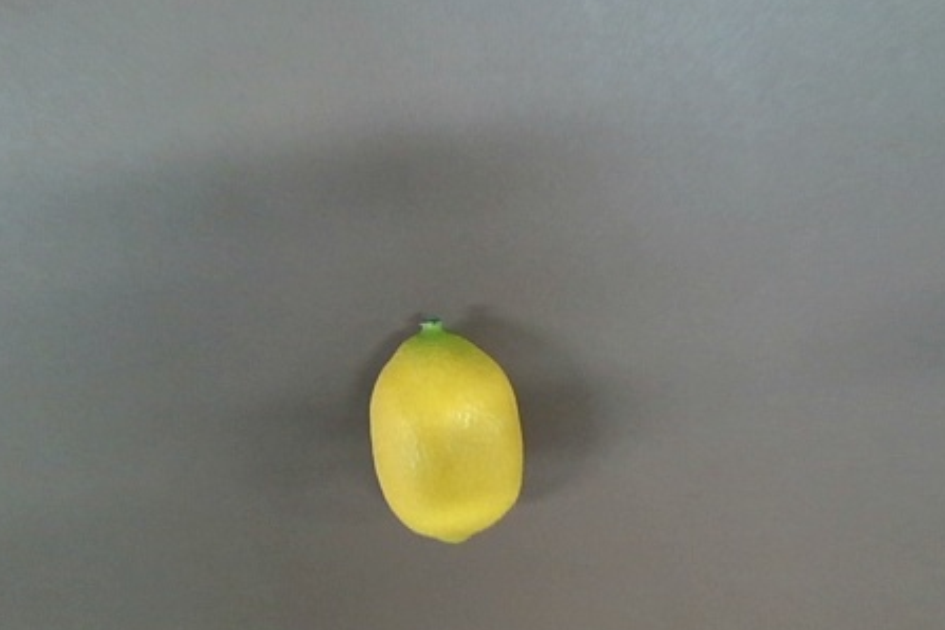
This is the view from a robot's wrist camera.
Prompt: Can you tell whether the lemon at x=447, y=434 is broader than 4.1 inches?
Response: no

Prompt: real length of the lemon at x=447, y=434?
Response: 3.4 inches

Prompt: Compute the depth of the lemon at x=447, y=434 in camera coordinates.
Response: 12.4 inches

